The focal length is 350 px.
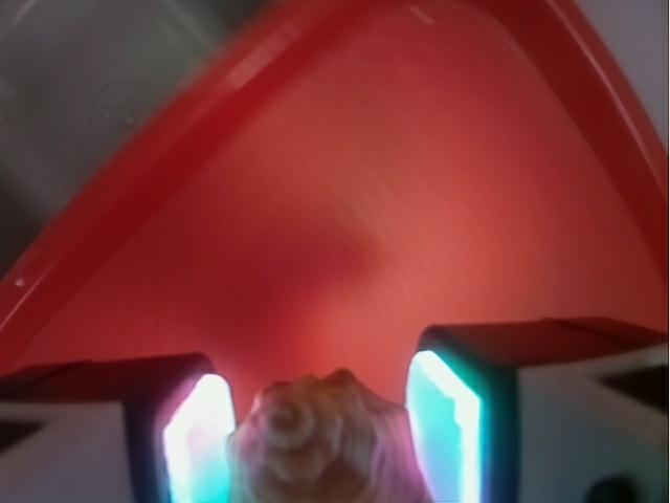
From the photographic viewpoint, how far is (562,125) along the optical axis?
11.8 centimetres

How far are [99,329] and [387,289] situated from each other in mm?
106

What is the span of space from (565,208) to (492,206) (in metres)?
0.030

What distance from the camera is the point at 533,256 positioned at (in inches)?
4.93

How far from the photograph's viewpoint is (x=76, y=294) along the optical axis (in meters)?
0.120

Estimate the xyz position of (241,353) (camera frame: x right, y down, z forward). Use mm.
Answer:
(-28, 35, 125)

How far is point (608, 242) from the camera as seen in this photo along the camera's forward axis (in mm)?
126

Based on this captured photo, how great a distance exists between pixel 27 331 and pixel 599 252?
0.219m

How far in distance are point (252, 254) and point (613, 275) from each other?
141 mm

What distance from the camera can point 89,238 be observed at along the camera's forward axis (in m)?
0.117

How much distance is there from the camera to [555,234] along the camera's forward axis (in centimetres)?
12.4

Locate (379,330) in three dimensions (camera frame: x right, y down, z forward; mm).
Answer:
(22, 27, 127)

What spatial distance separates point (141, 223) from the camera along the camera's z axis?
11.7 centimetres

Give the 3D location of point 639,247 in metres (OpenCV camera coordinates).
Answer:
(0.129, -0.004, 0.127)

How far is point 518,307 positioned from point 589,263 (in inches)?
1.32

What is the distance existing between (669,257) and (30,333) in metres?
0.256

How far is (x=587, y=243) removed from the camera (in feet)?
0.412

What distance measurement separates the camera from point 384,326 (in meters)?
0.126
